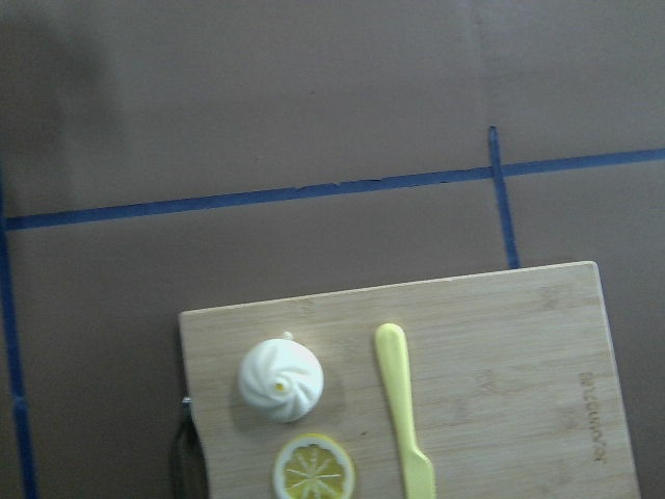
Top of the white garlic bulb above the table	53 millimeters
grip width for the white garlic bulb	59 millimeters
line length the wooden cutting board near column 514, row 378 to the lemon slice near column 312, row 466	167 millimeters
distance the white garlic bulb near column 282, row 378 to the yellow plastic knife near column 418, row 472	130 millimeters
